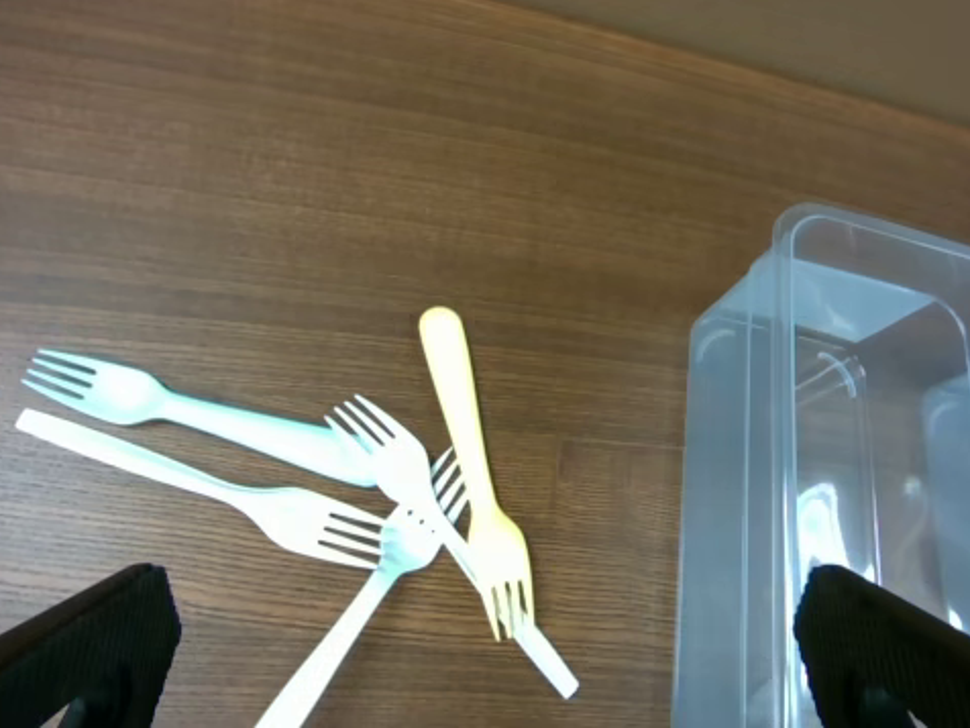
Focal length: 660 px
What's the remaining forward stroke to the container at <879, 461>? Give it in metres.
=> Around 0.237 m.
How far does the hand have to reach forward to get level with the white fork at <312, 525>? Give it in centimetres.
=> Around 16.0 cm.
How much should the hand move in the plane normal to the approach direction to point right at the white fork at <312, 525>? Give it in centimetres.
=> Left: 7.9 cm, down: 12.1 cm.
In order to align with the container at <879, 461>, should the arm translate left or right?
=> Right.
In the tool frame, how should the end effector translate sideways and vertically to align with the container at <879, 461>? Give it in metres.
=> Right: 0.218 m, down: 0.140 m.
